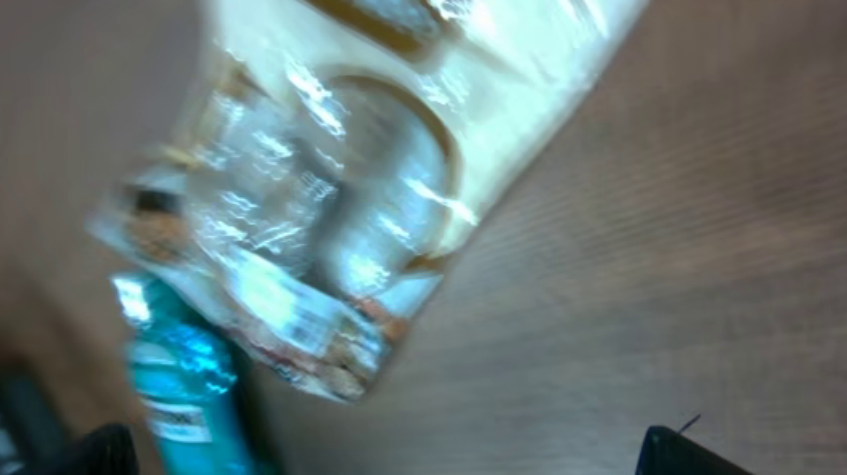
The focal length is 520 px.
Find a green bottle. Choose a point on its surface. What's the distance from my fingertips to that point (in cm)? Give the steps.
Where the fingertips would meet: at (386, 449), depth: about 9.5 cm
Green bottle: at (184, 374), depth: about 28.6 cm
Forward = object depth - fingertip depth = 28.6 - 9.5 = 19.1 cm
Right of the fingertips: about -11.2 cm
Down from the fingertips: about 2.9 cm
Distance = sqrt(forward^2 + right^2 + down^2) = sqrt(19.1^2 + (-11.2)^2 + 2.9^2) = 22.3 cm
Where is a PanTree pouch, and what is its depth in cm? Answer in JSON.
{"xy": [394, 84], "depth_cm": 18.9}
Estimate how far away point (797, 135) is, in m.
0.132
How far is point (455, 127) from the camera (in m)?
0.183
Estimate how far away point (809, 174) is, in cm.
13.3
